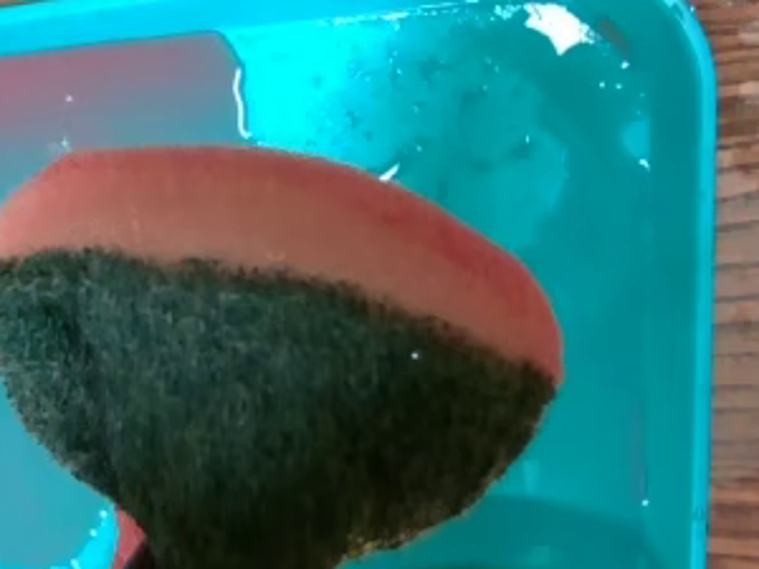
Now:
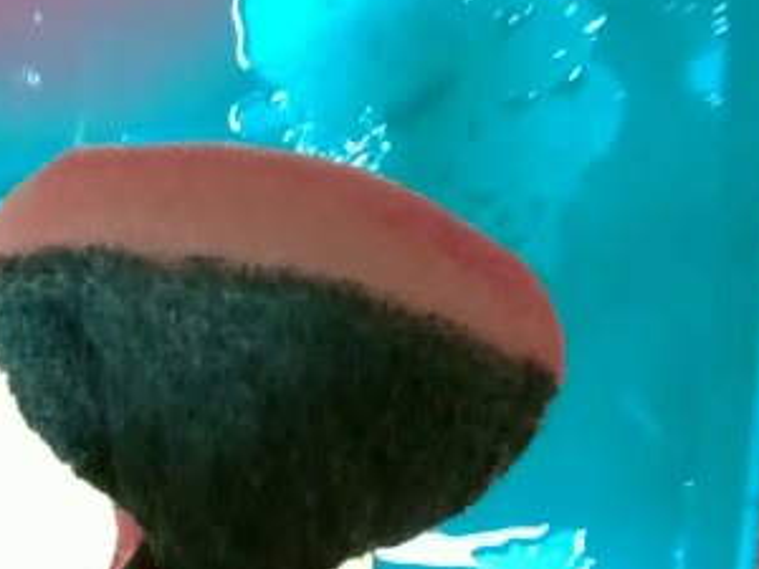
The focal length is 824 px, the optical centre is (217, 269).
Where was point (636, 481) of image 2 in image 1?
[599, 500]
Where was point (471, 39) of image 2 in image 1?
[436, 112]
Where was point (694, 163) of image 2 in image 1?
[631, 215]
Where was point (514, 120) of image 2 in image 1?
[476, 180]
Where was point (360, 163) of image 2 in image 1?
hidden
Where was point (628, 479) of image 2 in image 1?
[592, 498]
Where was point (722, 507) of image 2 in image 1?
[674, 521]
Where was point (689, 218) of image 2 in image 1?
[630, 264]
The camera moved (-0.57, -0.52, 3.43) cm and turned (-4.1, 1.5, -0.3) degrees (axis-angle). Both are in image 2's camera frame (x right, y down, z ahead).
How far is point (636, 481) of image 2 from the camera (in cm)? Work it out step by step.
Same point in image 1: (599, 500)
Lens distortion: small
Corrected for the turn = (599, 500) rotated by (4.1, -1.5, 0.3) degrees = (566, 437)
Disparity in x = 566 − 636 = -70 px
Pixels from centre = 566 − 217 = 349 px
Depth = (focal length × move right − pixels from centre × move ahead) / disparity = (824 × (-0.57) − 349 × 3.43) / (-70) = (-469.68 − 1197.07) / (-70) = -1666.75 / (-70) = 23.8 cm
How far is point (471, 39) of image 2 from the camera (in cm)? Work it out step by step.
Same point in image 1: (436, 112)
Lens distortion: small
Corrected for the turn = (436, 112) rotated by (4.1, -1.5, 0.3) degrees = (417, 52)
Disparity in x = 417 − 471 = -54 px
Pixels from centre = 417 − 217 = 200 px
Depth = (focal length × move right − pixels from centre × move ahead) / disparity = (824 × (-0.57) − 200 × 3.43) / (-54) = (-469.68 − 686) / (-54) = -1155.68 / (-54) = 21.4 cm
